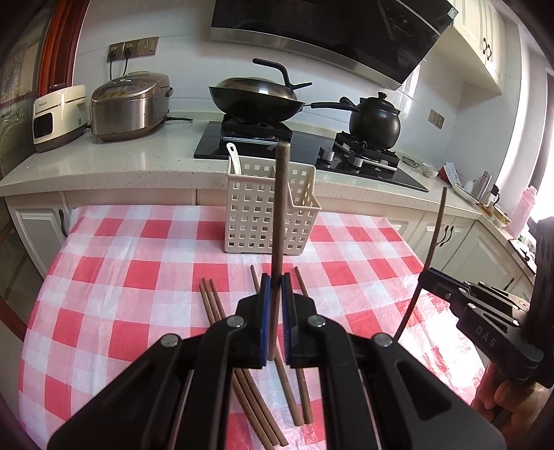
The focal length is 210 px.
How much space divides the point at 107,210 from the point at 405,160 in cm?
138.1

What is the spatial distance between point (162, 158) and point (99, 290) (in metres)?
0.31

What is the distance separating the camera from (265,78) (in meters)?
0.78

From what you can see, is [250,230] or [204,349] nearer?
[204,349]

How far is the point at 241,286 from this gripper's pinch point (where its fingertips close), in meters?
0.20

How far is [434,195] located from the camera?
2.149 feet

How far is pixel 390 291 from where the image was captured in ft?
1.17

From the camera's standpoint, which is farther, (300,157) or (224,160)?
(300,157)

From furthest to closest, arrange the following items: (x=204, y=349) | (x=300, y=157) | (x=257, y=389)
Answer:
(x=300, y=157) → (x=257, y=389) → (x=204, y=349)

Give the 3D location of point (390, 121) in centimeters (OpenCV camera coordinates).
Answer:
(42.3, -39.2, 63.4)

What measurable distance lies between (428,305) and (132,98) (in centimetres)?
88.9

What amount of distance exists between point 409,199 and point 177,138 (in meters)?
0.72

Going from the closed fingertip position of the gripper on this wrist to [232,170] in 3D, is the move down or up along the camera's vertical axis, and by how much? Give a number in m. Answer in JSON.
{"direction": "up", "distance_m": 0.126}

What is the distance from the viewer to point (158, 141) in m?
0.51

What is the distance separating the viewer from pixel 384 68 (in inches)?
27.02

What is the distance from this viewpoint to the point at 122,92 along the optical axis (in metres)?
0.39

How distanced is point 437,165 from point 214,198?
5.426 feet

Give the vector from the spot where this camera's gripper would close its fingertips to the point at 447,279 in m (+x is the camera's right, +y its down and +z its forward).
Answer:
(0.154, 0.011, 0.011)

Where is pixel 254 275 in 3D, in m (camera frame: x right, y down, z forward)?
(-0.035, 0.075, 0.332)

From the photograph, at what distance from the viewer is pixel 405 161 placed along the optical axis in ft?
3.45

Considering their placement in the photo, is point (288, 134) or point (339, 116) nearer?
point (288, 134)

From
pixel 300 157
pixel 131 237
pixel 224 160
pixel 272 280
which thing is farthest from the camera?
pixel 300 157

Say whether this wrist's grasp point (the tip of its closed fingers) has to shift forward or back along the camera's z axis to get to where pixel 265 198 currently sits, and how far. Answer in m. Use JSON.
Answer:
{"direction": "forward", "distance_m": 0.173}

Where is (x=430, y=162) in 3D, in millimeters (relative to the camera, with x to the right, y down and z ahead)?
(1145, -483, 1226)

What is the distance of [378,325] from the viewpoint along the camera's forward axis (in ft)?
0.95

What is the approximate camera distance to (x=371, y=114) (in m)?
0.65

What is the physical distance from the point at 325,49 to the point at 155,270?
3.128 feet
